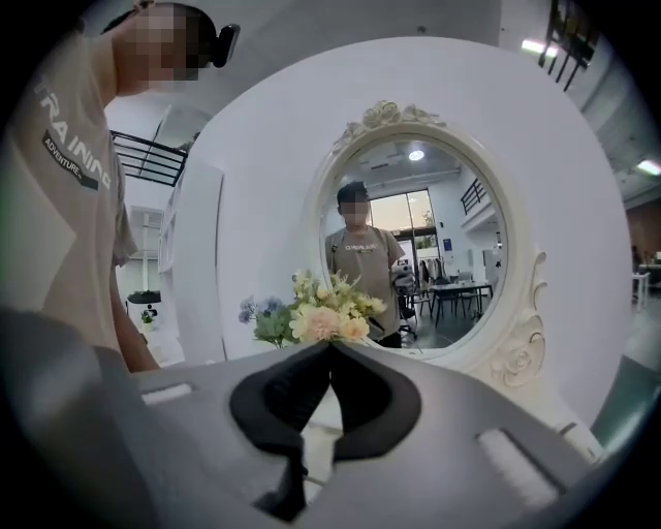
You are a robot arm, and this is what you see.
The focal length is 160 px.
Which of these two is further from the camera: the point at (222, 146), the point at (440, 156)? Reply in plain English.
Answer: Looking at the point at (222, 146) and the point at (440, 156), the one further back is the point at (222, 146).
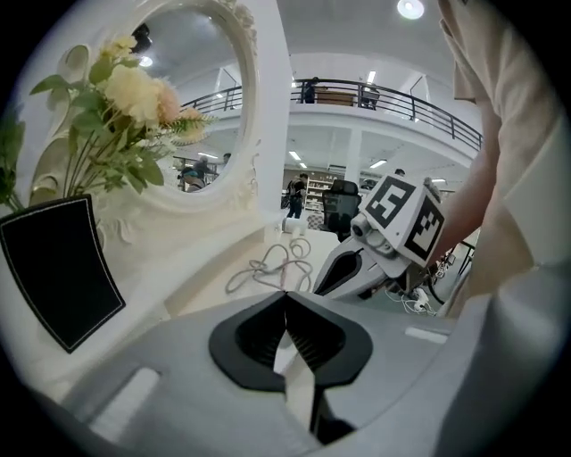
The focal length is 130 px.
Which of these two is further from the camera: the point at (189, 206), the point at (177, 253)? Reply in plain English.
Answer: Looking at the point at (189, 206) and the point at (177, 253), the one further back is the point at (189, 206).
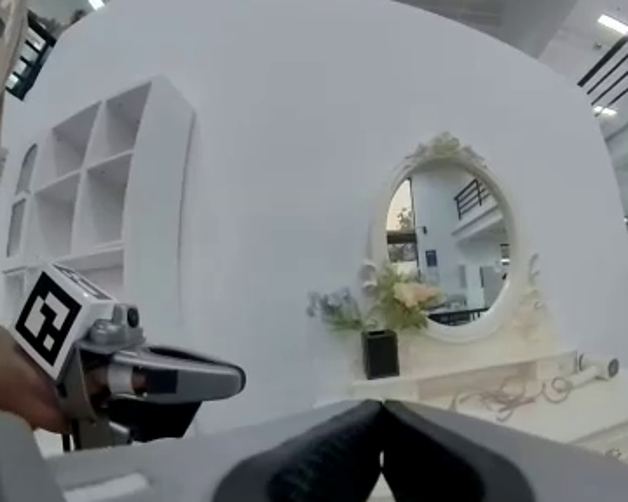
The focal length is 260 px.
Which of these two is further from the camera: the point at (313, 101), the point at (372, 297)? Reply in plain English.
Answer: Looking at the point at (313, 101) and the point at (372, 297), the one further back is the point at (313, 101).
